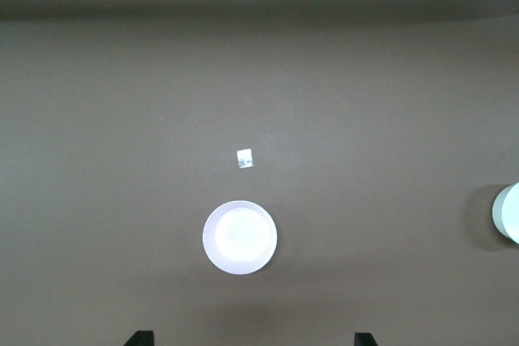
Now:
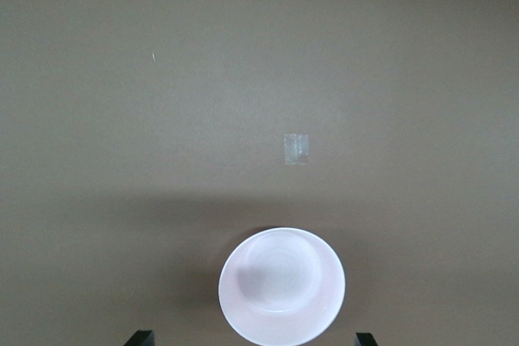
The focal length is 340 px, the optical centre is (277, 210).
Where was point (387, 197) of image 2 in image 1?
[304, 181]
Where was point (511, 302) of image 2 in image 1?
[403, 245]
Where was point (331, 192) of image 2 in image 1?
[269, 182]
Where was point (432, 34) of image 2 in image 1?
[317, 83]
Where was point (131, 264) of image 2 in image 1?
[154, 235]
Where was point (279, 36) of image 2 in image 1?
[227, 97]
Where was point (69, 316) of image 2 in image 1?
[121, 269]
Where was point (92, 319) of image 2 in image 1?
[134, 270]
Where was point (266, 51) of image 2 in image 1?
[221, 106]
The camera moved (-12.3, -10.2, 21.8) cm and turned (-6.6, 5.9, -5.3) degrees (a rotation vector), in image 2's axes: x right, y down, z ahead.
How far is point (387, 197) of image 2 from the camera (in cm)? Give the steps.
Same point in image 1: (304, 181)
Lens distortion: small
With the camera's turn undone = (304, 181) rotated by (6.6, -5.9, 5.3) degrees = (274, 142)
Disparity in x = 274 - 387 = -113 px
Pixels from centre = 274 - 277 = -3 px
Depth = (focal length * move right - pixels from centre * move ahead) / disparity = (340 * (-12.3) - (-3) * 21.8) / (-113) = (-4182 - (-65.4)) / (-113) = -4116.6 / (-113) = 36.4 cm
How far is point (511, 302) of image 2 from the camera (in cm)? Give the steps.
Same point in image 1: (403, 245)
Lens distortion: small
With the camera's turn undone = (403, 245) rotated by (6.6, -5.9, 5.3) degrees = (362, 215)
Disparity in x = 362 - 511 = -149 px
Pixels from centre = 362 - 277 = 85 px
Depth = (focal length * move right - pixels from centre * move ahead) / disparity = (340 * (-12.3) - 85 * 21.8) / (-149) = (-4182 - 1853) / (-149) = -6035 / (-149) = 40.5 cm
